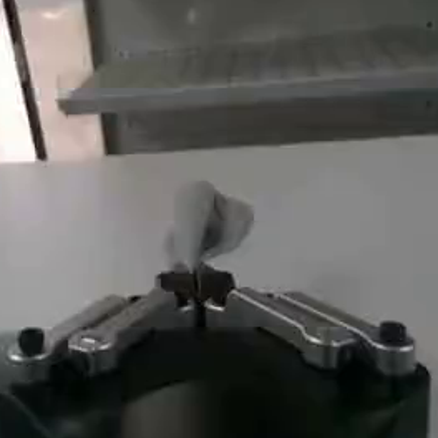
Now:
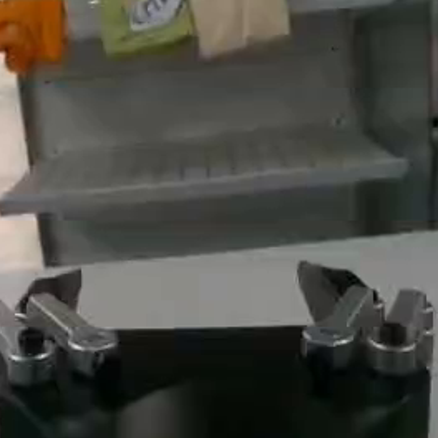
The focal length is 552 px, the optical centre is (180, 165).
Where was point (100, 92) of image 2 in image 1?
out of view
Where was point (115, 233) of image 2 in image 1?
[181, 140]
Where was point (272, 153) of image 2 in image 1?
[356, 55]
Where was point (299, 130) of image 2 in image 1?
[385, 32]
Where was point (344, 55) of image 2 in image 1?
out of view
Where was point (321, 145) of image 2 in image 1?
[411, 47]
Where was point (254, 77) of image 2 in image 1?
out of view
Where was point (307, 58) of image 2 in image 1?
out of view
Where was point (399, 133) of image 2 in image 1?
out of view
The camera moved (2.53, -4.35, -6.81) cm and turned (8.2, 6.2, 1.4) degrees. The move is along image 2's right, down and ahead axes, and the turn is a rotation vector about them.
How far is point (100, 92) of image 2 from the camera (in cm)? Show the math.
Match in image 1: out of view, so can't triangulate
Depth ≈ 152.1 cm
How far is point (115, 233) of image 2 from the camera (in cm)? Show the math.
Match in image 1: (181, 140)
Lens distortion: small
Without the rotation = (181, 140) rotated by (-8.2, -6.2, -1.4) degrees = (121, 220)
Disparity in y = 220 - 233 = -13 px
Pixels from centre = 220 - 165 = 55 px
Depth = (focal length × move down - pixels from centre × move ahead) / disparity = (552 × (-4.35) - 55 × (-6.81)) / (-13) = (-2401.2 - (-374.55)) / (-13) = -2026.65 / (-13) = 155.9 cm
